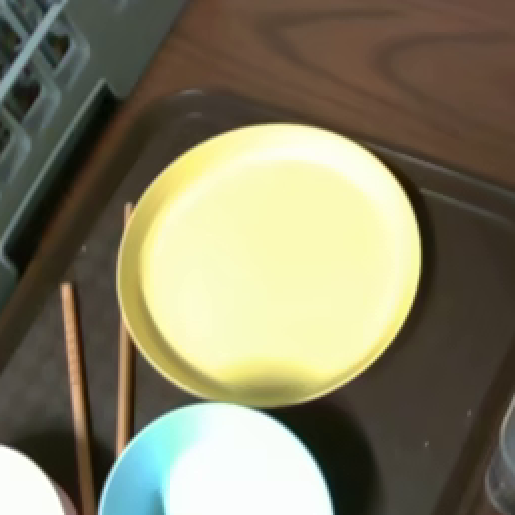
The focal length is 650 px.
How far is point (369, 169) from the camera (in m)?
0.406
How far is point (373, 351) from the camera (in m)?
0.365
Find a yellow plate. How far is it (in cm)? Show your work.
Location: (271, 243)
Endpoints: (162, 372), (376, 158)
Apparent span = sqrt((376 - 162)^2 + (372 - 158)^2) = 303 px
Real span: about 18.7 cm
Depth = focal length * real span / apparent span = 650 * 18.7 / 303 = 40.1 cm
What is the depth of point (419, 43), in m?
0.453
